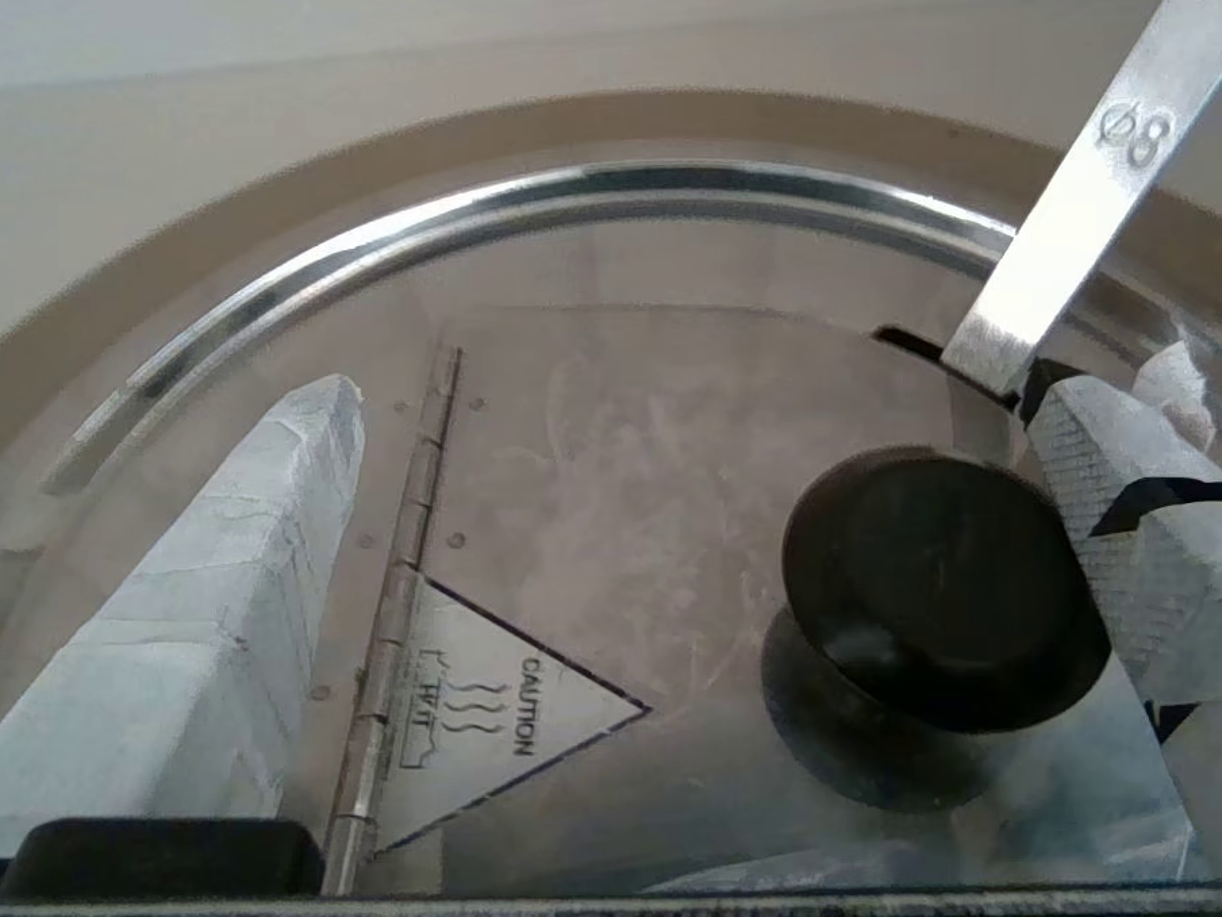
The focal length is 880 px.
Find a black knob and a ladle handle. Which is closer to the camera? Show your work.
Black knob: pixel (945, 587), depth ≈ 11.3 cm
Ladle handle: pixel (1119, 173), depth ≈ 14.3 cm
Depths: 11.3 < 14.3
Answer: black knob
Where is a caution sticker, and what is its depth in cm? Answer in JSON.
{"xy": [492, 714], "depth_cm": 12.8}
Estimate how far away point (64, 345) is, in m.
0.170
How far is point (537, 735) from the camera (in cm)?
12.5
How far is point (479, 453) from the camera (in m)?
0.158
